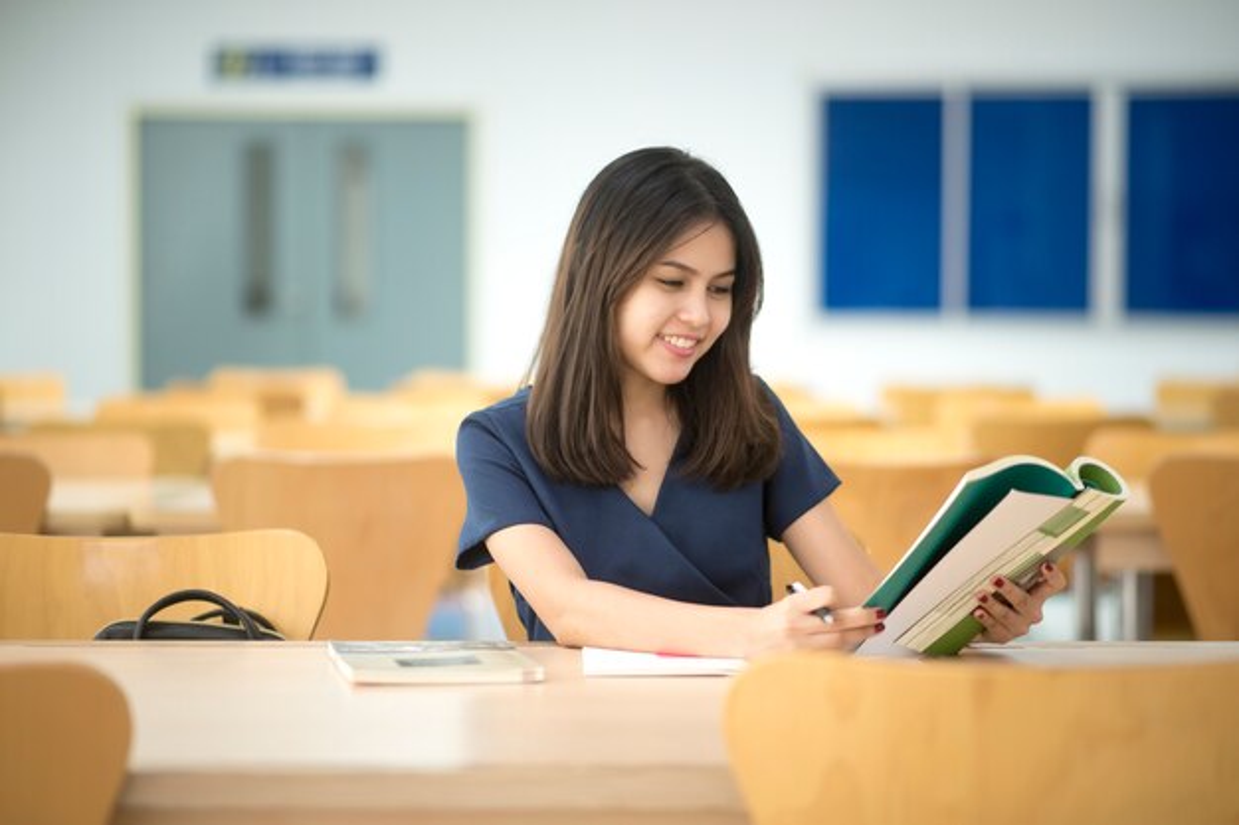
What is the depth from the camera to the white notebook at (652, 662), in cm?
194.5
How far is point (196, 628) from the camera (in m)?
2.172
